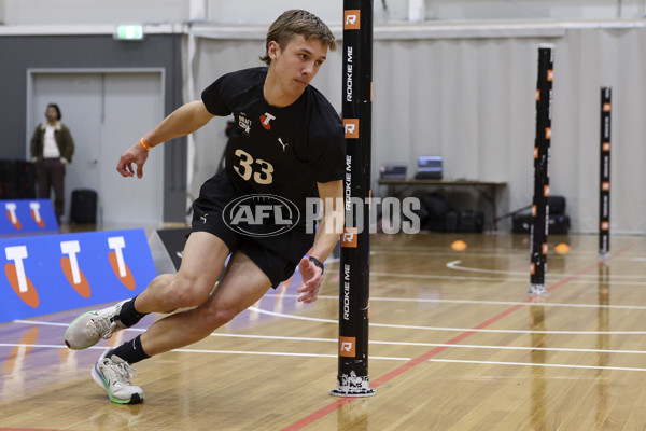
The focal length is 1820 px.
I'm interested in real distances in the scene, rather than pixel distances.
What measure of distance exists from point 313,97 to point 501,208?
27823 mm

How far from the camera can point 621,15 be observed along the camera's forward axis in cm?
3450

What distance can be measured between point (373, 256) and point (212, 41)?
13.7 m

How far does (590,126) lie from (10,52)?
12.6 meters

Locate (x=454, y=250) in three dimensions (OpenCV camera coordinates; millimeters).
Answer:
(1967, 522, 27125)

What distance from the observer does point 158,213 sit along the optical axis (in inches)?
1511

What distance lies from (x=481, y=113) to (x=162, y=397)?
27.6 meters

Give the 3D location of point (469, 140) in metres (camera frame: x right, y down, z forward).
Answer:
(2.90, -1.48, 35.91)

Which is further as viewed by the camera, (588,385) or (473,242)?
(473,242)

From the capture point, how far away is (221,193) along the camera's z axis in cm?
852

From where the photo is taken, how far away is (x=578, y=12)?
1380 inches

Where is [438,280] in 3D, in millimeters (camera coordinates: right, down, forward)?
(1237, 696, 19437)

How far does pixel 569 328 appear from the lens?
13117 mm

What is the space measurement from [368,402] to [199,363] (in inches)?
86.1

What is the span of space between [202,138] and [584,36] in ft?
26.6

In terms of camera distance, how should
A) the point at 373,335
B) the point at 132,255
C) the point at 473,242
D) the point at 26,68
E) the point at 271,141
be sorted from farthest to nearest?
the point at 26,68
the point at 473,242
the point at 132,255
the point at 373,335
the point at 271,141

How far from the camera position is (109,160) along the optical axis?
127 ft

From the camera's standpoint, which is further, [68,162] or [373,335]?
[68,162]

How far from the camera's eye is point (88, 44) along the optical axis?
3819cm

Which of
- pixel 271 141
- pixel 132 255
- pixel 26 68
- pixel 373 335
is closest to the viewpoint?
pixel 271 141

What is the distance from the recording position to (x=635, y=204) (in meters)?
34.5

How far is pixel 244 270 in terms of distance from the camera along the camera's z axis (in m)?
8.17

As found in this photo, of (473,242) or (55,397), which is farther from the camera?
(473,242)
